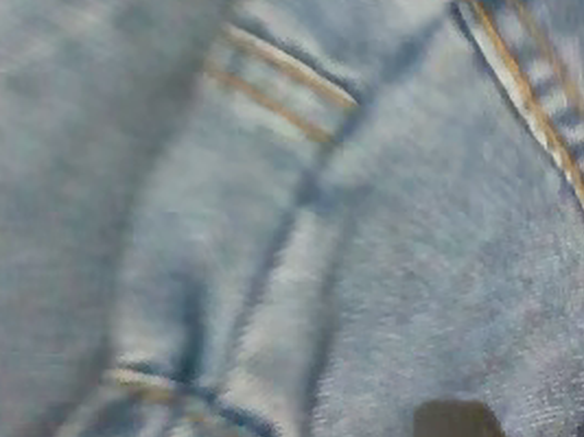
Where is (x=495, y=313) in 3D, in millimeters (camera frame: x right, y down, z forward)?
(32, 15, 210)

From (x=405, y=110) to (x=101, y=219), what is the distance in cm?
5.4

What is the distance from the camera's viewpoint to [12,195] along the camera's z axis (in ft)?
0.734

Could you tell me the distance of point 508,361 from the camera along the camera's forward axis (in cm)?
20.9

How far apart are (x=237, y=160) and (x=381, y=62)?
0.094 feet

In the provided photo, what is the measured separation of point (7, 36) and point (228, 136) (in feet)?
0.133

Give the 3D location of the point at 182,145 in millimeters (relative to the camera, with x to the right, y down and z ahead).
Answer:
(-18, -12, 222)

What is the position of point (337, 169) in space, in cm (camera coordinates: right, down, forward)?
(0.8, -0.8, 21.8)

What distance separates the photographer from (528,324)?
0.686 feet

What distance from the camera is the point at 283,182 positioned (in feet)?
0.720

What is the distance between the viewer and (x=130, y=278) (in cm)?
22.2

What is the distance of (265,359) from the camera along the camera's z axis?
0.217m

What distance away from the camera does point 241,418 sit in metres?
0.217

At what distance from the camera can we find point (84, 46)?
0.223 metres

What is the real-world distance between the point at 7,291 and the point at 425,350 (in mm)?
70

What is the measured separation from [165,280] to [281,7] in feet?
0.161

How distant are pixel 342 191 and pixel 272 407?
0.037 meters

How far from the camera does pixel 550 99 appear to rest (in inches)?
8.33
